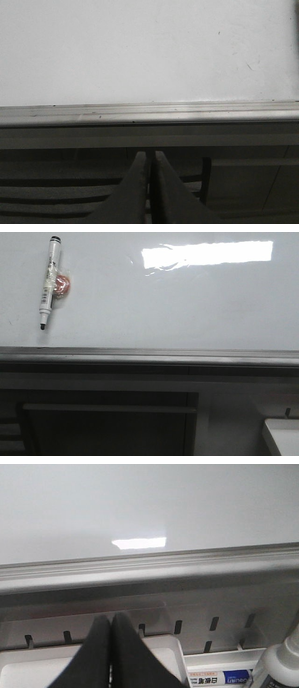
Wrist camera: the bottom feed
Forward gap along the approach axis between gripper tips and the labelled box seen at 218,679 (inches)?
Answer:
6.7 in more.
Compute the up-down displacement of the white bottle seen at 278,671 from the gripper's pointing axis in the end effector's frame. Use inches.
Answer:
4.6 in down in the tool frame.
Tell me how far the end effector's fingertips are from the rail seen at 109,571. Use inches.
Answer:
The gap is 3.8 in.
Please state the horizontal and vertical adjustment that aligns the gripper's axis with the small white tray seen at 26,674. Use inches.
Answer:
The offset is 3.5 in left and 6.2 in down.
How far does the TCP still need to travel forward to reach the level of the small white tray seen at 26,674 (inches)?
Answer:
About 6.1 in.
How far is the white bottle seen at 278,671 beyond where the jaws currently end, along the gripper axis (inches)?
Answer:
About 4.3 in along the axis.
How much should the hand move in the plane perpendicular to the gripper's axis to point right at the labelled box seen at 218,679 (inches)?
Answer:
4.9 in right and 7.2 in down should do it.
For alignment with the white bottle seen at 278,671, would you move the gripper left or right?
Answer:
Going by the photo, right.
